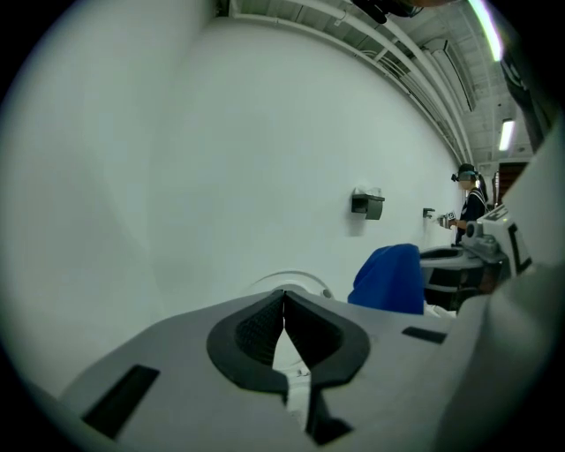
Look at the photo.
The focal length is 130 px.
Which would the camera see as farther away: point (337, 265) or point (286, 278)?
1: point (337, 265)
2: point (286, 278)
1
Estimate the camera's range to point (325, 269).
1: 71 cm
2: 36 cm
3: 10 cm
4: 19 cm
1
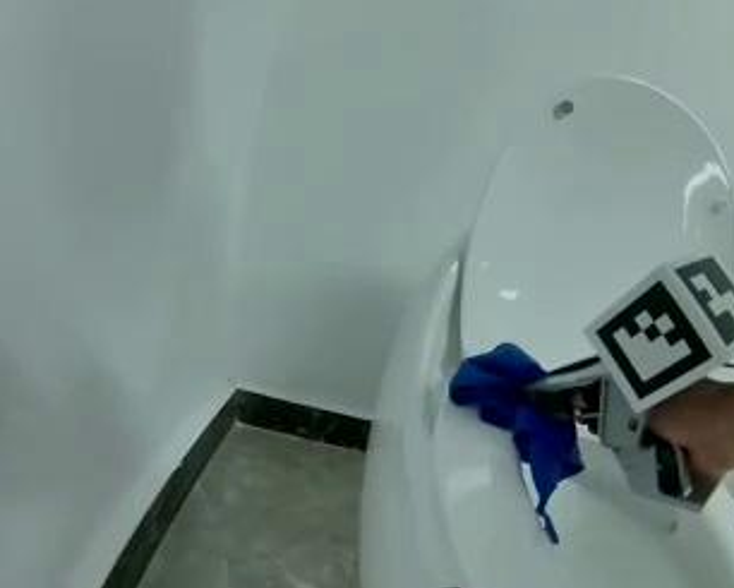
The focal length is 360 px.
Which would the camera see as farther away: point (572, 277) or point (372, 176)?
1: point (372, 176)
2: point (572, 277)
1
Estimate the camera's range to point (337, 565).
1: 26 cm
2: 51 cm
2
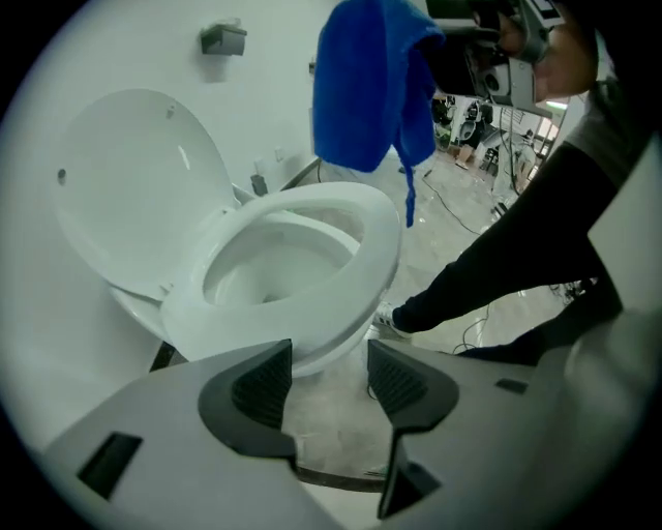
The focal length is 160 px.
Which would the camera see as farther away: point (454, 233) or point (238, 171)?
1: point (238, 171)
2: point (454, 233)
2
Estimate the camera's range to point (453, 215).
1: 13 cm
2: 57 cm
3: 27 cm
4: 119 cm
4
